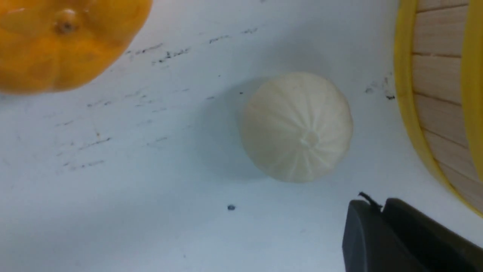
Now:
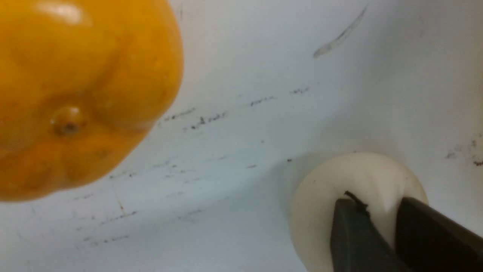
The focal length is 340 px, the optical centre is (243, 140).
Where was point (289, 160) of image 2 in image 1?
[241, 93]
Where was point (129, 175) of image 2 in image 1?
[105, 104]
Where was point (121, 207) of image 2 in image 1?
[97, 134]
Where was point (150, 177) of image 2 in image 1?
[123, 106]
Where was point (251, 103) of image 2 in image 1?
[210, 41]
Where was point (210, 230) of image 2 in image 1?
[176, 153]
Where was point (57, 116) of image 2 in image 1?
[58, 16]
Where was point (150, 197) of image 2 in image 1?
[123, 124]
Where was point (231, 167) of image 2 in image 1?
[193, 97]
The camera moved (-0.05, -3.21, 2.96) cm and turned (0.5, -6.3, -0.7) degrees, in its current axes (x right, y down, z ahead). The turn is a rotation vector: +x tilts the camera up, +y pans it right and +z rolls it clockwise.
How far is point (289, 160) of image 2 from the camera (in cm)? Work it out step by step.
Match in image 1: (241, 93)
Lens distortion: small
Corrected for the turn = (241, 93) rotated by (-0.5, 6.3, 0.7) degrees = (279, 96)
Shift in y = 96 - 160 = -64 px
Pixels from centre = 96 - 140 = -44 px
Depth = (focal length · move down - pixels from centre · move ahead) / shift = (340 · (-3.21) - (-44) · 2.96) / (-64) = (-1091.4 - (-130.24)) / (-64) = -961.16 / (-64) = 15.0 cm
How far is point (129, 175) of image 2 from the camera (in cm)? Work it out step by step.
Match in image 1: (105, 104)
Lens distortion: small
Corrected for the turn = (105, 104) rotated by (-0.5, 6.3, 0.7) degrees = (147, 107)
Shift in y = 107 - 175 = -68 px
Pixels from centre = 107 - 140 = -33 px
Depth = (focal length · move down - pixels from centre · move ahead) / shift = (340 · (-3.21) - (-33) · 2.96) / (-68) = (-1091.4 - (-97.68)) / (-68) = -993.72 / (-68) = 14.6 cm
